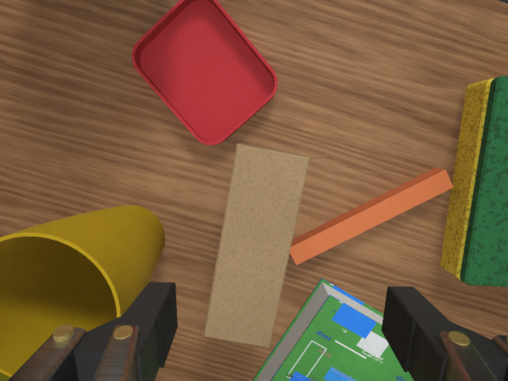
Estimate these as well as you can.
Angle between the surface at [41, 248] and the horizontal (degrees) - 84 degrees
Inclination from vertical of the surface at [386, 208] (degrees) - 90 degrees
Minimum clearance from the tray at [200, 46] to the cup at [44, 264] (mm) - 52 millimeters
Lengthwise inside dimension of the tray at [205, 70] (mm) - 67 millimeters
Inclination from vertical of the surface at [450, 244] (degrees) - 0 degrees
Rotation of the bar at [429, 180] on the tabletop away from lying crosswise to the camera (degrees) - 28 degrees
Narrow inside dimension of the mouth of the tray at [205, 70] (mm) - 54 millimeters
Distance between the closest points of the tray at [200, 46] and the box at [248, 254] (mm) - 7 millimeters
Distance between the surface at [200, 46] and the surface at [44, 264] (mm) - 140 millimeters
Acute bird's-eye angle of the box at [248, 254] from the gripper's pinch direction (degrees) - 80 degrees
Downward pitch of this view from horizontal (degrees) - 81 degrees
